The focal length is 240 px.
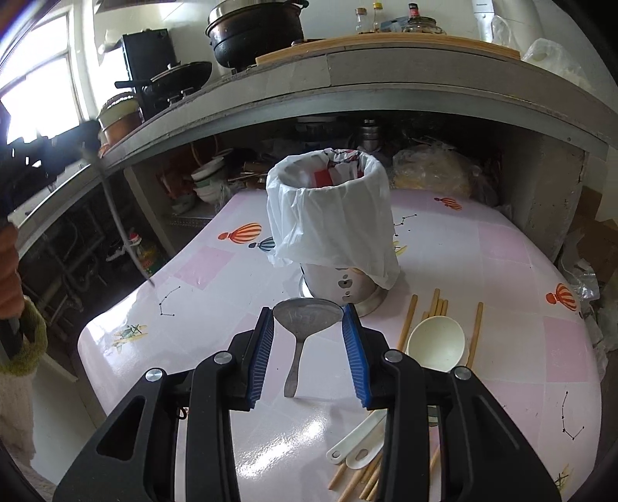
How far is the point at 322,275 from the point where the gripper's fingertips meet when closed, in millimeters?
119

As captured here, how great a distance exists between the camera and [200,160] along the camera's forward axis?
3.524 feet

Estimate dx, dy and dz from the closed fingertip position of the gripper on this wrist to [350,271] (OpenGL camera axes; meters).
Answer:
(0.043, 0.020, -0.104)

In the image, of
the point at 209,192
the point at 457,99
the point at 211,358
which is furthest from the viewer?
the point at 209,192

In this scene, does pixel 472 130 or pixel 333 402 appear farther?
pixel 472 130

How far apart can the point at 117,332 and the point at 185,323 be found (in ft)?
0.455

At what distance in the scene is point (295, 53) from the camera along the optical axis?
28.0 cm

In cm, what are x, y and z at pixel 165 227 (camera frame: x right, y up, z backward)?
(-68.2, 13.5, -100.8)

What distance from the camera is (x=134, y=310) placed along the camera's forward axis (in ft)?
1.076

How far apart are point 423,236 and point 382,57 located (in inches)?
11.27

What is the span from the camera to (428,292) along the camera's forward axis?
10.69 inches

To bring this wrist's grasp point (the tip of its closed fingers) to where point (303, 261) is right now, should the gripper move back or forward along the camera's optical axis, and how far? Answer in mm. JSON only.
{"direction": "forward", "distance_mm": 97}

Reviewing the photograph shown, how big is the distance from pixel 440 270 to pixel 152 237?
4.441ft

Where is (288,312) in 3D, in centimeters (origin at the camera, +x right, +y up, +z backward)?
(-1.0, -3.2, -12.9)

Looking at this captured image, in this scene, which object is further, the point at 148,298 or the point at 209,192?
the point at 209,192

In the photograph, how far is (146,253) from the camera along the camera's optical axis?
3.320 feet

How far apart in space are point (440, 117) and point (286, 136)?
59.2 centimetres

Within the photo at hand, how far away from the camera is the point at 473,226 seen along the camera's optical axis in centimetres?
34.5

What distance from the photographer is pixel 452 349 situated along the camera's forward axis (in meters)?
0.179

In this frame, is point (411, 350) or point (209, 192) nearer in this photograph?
point (411, 350)

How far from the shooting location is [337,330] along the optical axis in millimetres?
262

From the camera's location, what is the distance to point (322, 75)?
0.946 feet

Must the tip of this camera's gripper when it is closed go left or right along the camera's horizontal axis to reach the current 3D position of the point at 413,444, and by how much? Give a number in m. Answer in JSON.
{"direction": "right", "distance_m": 0.025}

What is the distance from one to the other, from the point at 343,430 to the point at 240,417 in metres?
0.104

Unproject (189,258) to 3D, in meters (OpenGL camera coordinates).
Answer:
(-0.232, -0.006, -0.434)

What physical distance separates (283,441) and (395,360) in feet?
0.588

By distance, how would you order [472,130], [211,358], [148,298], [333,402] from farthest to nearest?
[472,130], [148,298], [333,402], [211,358]
